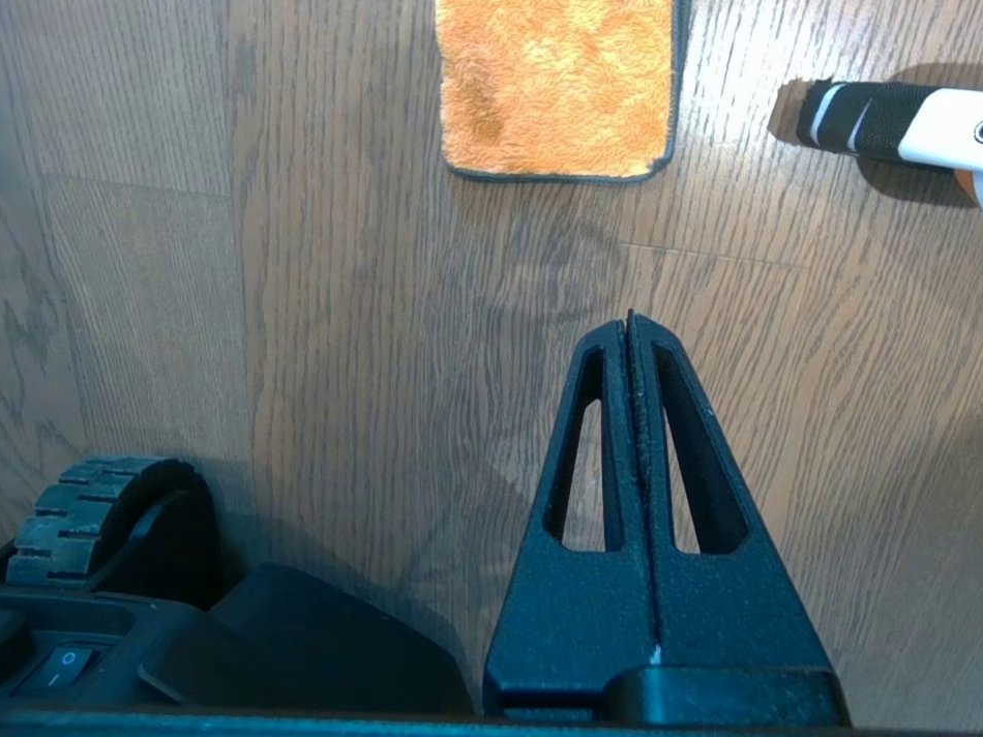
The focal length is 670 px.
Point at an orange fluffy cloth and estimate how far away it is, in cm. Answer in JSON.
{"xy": [558, 57], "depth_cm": 38.5}
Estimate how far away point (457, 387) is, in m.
0.471
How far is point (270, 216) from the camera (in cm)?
43.4
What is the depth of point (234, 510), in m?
0.522
